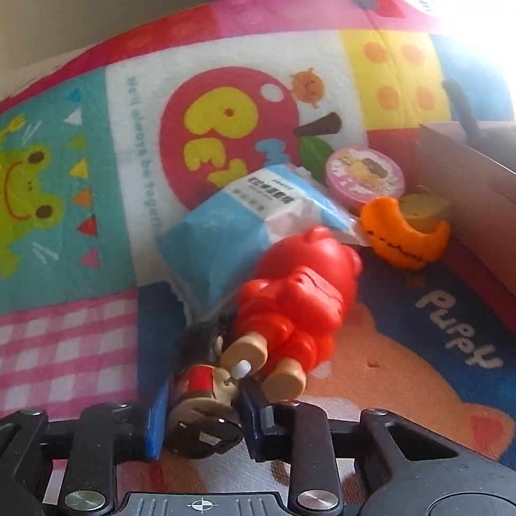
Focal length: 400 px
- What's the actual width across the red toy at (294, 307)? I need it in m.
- Roughly 0.043 m.
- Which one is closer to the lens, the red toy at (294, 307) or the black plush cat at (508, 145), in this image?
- The red toy is closer to the camera.
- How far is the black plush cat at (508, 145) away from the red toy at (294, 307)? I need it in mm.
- Roughly 225 mm.
